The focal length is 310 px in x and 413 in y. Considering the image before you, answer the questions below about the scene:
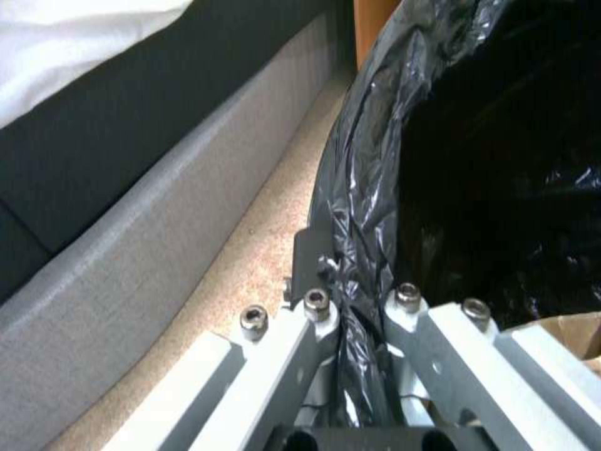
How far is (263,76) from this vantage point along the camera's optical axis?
61.2 cm

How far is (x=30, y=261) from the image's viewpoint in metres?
0.375

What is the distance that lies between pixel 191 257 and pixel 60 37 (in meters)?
0.306

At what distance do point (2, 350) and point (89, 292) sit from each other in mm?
98

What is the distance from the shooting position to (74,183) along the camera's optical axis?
15.15 inches

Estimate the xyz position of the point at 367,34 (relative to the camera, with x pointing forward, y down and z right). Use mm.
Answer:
(781, -374, 170)

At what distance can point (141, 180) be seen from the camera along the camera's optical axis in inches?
18.06

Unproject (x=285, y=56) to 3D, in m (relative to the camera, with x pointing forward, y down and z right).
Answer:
(0.677, -0.286, -0.036)

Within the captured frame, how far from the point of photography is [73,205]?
394 millimetres

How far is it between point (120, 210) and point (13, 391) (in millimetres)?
217

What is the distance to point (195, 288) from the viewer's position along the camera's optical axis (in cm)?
58.3

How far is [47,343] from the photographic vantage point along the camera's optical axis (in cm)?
39.4

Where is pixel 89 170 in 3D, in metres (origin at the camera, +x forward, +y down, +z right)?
(0.395, -0.057, -0.277)

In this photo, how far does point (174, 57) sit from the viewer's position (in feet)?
1.443

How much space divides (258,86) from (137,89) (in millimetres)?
246

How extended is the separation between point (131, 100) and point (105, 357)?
29.4 centimetres

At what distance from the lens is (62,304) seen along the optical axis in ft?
1.276

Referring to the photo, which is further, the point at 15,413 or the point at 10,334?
the point at 15,413

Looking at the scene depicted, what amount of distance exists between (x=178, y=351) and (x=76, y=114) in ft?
1.005

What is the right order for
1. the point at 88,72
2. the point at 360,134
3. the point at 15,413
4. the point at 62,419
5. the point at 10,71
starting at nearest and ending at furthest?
the point at 360,134 → the point at 10,71 → the point at 88,72 → the point at 15,413 → the point at 62,419

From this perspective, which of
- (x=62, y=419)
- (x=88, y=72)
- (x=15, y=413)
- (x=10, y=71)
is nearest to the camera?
(x=10, y=71)

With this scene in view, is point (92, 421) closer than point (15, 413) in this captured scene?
No

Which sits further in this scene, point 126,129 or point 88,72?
point 126,129
